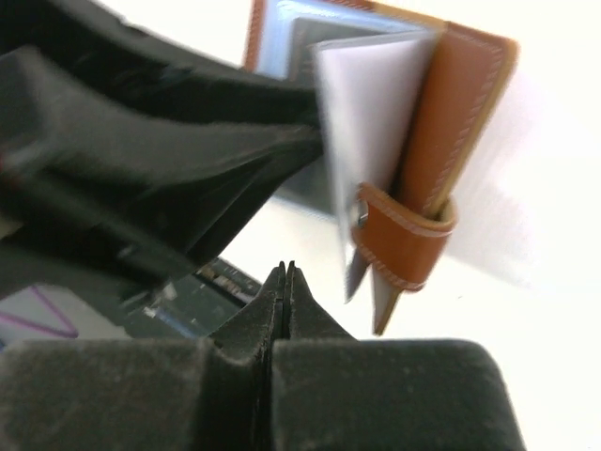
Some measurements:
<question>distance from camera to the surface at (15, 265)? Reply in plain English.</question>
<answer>Estimated at 77 millimetres.</answer>
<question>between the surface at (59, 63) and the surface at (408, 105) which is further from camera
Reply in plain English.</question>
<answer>the surface at (408, 105)</answer>
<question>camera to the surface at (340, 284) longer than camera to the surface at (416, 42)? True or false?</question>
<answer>true</answer>
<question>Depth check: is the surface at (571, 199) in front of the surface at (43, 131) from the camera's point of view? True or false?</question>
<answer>false</answer>
